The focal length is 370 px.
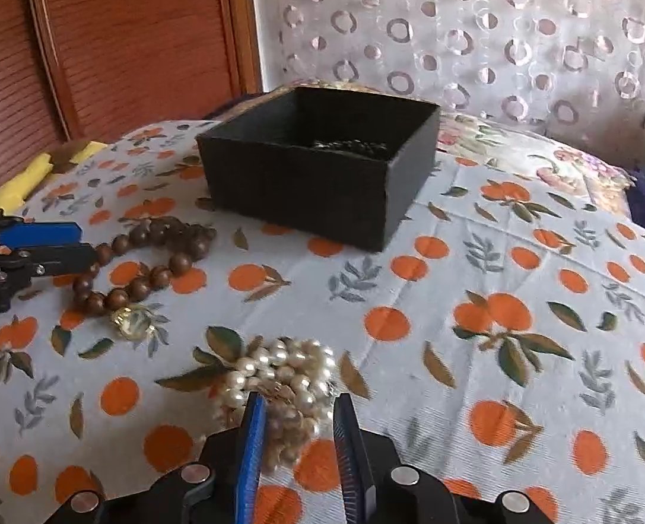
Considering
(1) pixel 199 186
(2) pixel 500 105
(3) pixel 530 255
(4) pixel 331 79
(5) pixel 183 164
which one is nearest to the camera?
(3) pixel 530 255

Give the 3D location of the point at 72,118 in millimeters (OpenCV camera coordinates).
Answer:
(-620, -396, 723)

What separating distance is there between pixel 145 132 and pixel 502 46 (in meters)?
1.87

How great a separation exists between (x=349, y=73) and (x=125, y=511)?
7.474ft

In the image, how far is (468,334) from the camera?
16.2 cm

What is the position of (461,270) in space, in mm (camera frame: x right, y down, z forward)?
(78, 3, 195)

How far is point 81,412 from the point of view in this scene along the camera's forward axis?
131mm

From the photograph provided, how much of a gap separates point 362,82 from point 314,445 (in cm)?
220.6

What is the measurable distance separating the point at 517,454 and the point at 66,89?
3.412 feet

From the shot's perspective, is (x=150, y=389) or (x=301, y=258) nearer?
(x=150, y=389)

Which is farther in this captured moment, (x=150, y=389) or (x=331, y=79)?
(x=331, y=79)

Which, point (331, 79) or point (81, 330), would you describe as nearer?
point (81, 330)

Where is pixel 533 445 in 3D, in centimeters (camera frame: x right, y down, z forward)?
(8.8, 7.1, 11.7)

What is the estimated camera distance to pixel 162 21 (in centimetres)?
87.0

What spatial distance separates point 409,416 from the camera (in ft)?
0.43

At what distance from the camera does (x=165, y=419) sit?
132 mm

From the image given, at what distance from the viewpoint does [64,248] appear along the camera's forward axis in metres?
0.17

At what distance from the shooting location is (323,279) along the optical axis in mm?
193

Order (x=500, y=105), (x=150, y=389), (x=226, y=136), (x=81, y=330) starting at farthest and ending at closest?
(x=500, y=105), (x=226, y=136), (x=81, y=330), (x=150, y=389)

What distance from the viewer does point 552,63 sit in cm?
141.4

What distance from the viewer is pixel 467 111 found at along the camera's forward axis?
1832 millimetres

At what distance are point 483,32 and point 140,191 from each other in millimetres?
1954

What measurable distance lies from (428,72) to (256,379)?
2091 mm
